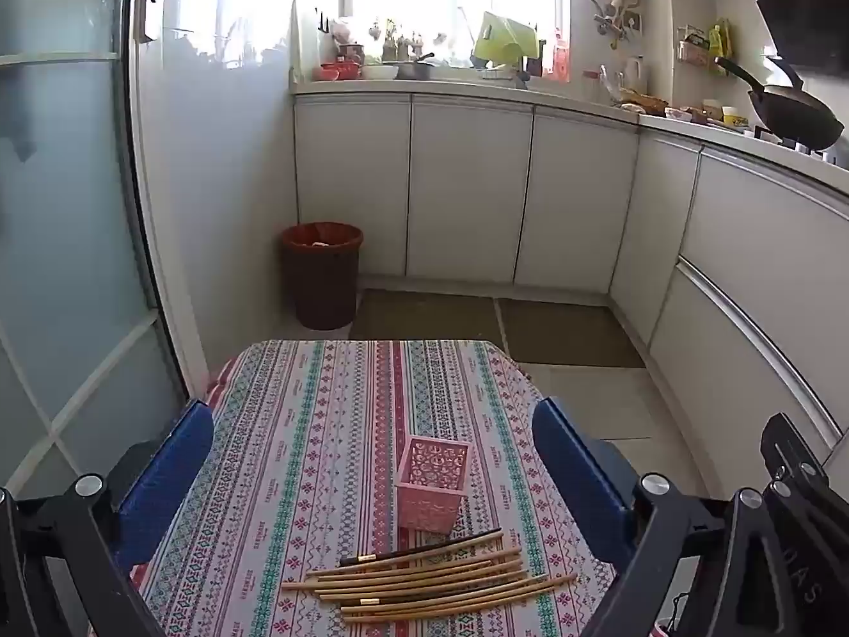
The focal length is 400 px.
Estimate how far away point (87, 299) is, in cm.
38.6
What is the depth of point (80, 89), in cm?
31.0
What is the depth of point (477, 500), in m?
0.46
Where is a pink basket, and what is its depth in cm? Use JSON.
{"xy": [433, 466], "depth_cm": 45.7}
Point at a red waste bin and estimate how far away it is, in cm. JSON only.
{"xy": [319, 252], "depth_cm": 116.4}
